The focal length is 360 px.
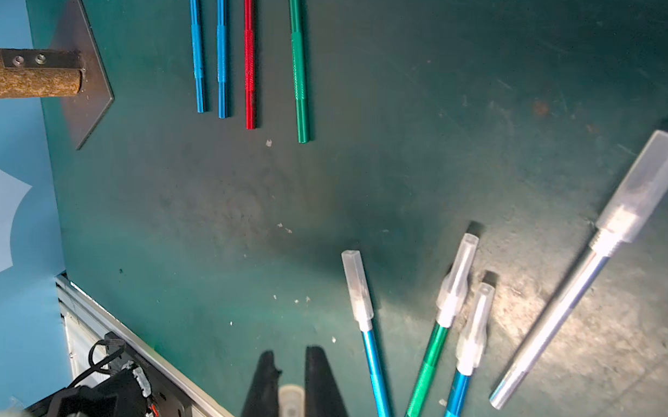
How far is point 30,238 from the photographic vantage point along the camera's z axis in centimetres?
55.0

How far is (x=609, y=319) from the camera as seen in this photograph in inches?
7.05

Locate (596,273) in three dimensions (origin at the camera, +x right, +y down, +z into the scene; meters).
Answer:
(0.108, 0.024, 0.175)

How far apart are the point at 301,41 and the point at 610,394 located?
223 mm

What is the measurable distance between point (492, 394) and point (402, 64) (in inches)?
6.62

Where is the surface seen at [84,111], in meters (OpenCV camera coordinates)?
(-0.310, -0.113, 0.406)

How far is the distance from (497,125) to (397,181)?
0.185 feet

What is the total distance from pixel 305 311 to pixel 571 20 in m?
0.219

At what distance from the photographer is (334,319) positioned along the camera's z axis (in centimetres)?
26.2

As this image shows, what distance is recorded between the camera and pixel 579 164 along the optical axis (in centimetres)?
16.9

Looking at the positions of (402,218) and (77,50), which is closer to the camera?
(402,218)

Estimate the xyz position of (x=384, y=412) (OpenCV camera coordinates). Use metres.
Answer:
(0.029, 0.118, 0.251)

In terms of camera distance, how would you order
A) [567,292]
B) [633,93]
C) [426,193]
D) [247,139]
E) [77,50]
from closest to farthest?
[633,93], [567,292], [426,193], [247,139], [77,50]

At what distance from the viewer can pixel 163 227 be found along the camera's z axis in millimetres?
358

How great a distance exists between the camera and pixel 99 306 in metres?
0.498

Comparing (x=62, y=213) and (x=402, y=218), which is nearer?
(x=402, y=218)

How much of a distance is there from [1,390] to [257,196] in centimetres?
65.1

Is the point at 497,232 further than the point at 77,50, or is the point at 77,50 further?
the point at 77,50

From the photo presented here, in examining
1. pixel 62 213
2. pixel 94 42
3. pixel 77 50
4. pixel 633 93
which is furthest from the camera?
pixel 62 213

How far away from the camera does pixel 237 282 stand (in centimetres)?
31.2

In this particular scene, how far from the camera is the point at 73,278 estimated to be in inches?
21.11

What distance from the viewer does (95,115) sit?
0.392 metres

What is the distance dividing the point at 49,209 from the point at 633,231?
2.357ft
